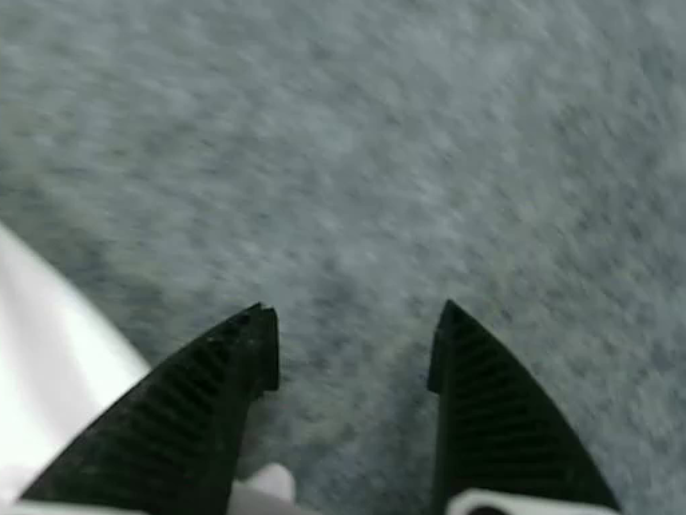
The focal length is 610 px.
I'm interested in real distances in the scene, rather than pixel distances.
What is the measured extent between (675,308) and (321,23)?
12.7 centimetres

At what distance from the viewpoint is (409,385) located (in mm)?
163

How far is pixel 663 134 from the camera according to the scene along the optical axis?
16.9 centimetres

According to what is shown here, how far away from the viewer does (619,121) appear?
6.50 inches

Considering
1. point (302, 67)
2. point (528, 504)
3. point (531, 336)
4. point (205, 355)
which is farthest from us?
point (531, 336)

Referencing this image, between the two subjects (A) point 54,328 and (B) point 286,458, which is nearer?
(A) point 54,328

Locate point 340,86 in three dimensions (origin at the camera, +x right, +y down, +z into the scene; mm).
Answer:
(-1, -42, 147)

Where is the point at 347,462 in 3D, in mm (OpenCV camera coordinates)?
(1, 54, 163)

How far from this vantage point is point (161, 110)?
138mm

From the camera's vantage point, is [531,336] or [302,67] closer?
[302,67]

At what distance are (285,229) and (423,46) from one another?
56mm

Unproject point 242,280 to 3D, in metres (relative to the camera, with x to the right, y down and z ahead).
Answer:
(-0.025, 0.006, 0.149)

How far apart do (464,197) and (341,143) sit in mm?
35

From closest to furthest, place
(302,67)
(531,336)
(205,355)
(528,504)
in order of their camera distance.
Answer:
(528,504) < (205,355) < (302,67) < (531,336)

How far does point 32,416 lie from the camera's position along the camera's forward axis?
132 mm

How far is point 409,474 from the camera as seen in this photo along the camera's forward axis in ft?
0.550

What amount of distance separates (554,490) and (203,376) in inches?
2.37

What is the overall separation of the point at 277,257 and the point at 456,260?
0.155 ft

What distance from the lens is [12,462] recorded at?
134 millimetres

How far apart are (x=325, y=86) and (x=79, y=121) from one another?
0.189 ft

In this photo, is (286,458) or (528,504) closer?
(528,504)

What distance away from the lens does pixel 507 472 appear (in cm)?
8.8

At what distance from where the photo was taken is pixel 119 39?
13.4 centimetres
